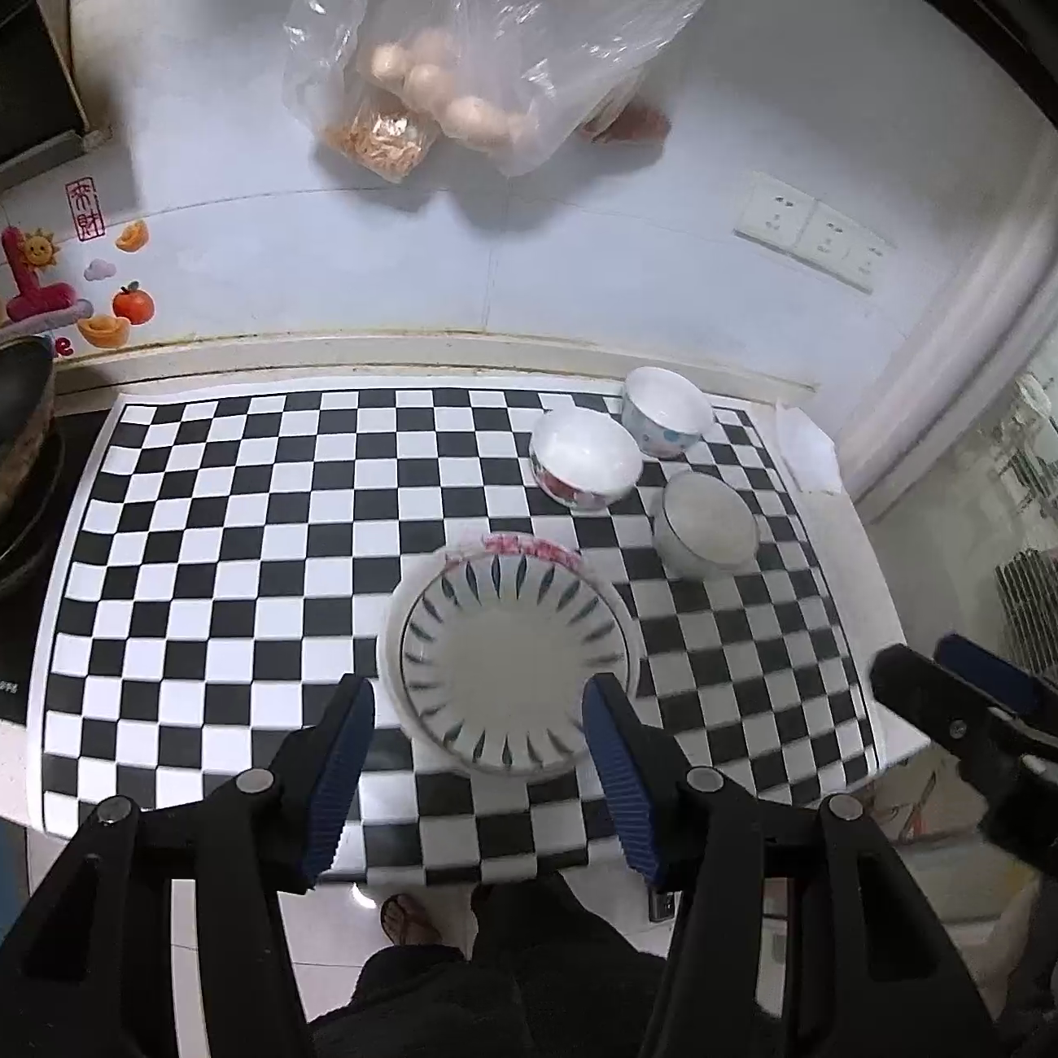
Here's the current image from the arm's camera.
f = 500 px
To get the red-flower bowl at (584, 468) to the position of the dark-rimmed white bowl at (707, 523), move it in camera terms 12.5 cm to the right, 5.4 cm down and 1.7 cm back.
Since the red-flower plate at (529, 548) won't move, the dark-rimmed white bowl at (707, 523) must go to the left in the image to meet it.
Which way the dark-rimmed white bowl at (707, 523) moves to reach the blue-leaf plate at (513, 660), left or right in the image: left.
Sliding the blue-spotted bowl at (666, 408) over to the blue-leaf plate at (513, 660) would move it in the image in this vertical direction: down.
